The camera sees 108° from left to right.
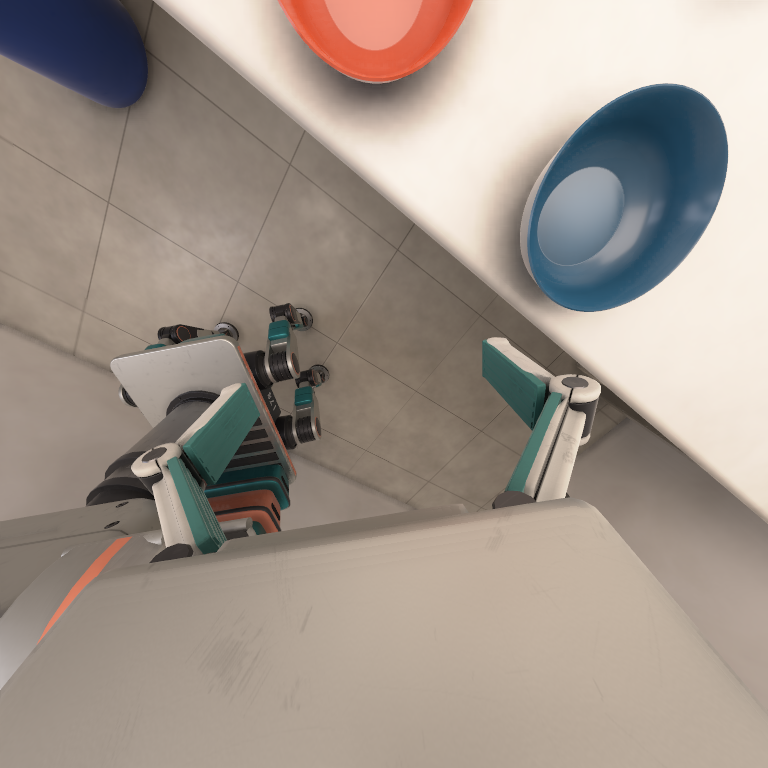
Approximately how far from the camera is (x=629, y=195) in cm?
26.9

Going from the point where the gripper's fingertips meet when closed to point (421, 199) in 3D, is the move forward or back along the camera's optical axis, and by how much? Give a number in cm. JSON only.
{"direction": "forward", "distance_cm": 9.7}

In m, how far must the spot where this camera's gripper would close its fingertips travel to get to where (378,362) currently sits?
1.110

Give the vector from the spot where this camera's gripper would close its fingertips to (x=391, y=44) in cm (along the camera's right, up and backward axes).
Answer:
(1.7, 26.0, -4.2)

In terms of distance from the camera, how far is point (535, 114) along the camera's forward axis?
24.4cm

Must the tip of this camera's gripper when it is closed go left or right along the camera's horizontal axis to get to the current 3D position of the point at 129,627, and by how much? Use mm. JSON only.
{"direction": "left", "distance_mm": 29}

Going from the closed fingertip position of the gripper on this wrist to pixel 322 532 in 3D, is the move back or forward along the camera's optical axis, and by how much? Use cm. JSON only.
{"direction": "back", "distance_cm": 11.4}

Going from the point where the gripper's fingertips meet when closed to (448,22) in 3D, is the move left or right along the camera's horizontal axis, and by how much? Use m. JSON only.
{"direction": "right", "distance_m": 0.057}

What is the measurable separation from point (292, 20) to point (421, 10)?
10.3 centimetres

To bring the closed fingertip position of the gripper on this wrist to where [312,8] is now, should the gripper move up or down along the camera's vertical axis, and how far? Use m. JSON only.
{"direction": "up", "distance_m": 0.269}

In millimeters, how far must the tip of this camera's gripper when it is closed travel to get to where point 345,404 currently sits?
1221

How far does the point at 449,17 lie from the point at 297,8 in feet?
0.351

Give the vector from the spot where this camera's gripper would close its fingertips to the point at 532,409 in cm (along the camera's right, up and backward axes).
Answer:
(7.6, -1.5, 5.2)

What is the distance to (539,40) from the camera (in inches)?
8.76

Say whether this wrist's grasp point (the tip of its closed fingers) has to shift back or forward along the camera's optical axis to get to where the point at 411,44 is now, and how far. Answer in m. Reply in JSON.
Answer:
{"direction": "forward", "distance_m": 0.040}

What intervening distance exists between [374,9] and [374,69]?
0.115ft

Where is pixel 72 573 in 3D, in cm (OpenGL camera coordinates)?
(-20.9, -12.7, -18.6)

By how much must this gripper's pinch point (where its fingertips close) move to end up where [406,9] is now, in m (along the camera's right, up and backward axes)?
(0.028, 0.277, -0.034)

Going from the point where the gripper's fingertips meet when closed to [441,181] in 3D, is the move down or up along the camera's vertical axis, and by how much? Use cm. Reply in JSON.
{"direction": "up", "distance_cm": 19.0}

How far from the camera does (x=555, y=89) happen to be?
0.777 ft
